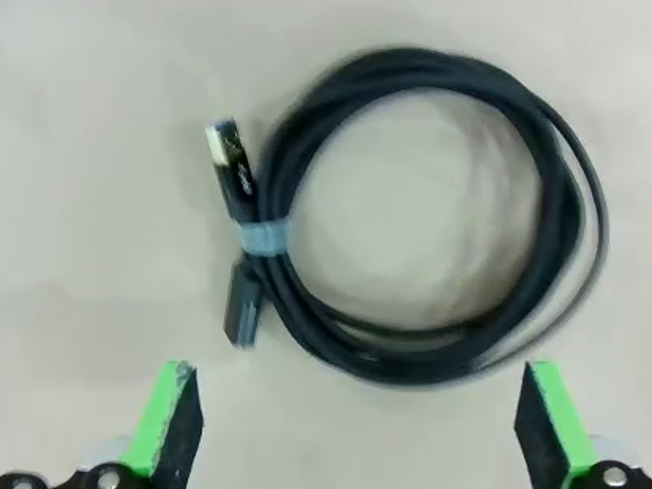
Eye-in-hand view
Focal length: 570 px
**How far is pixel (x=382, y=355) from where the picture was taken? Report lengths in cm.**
That's 23.3 centimetres.

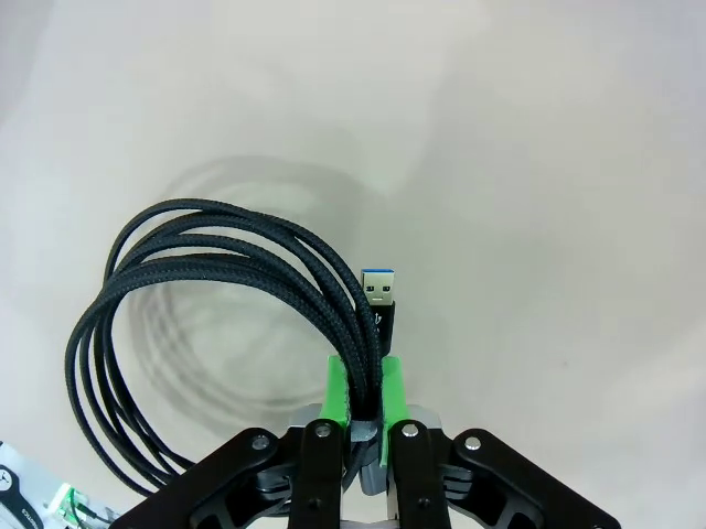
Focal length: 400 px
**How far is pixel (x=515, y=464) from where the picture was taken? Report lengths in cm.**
That's 8.4 centimetres.

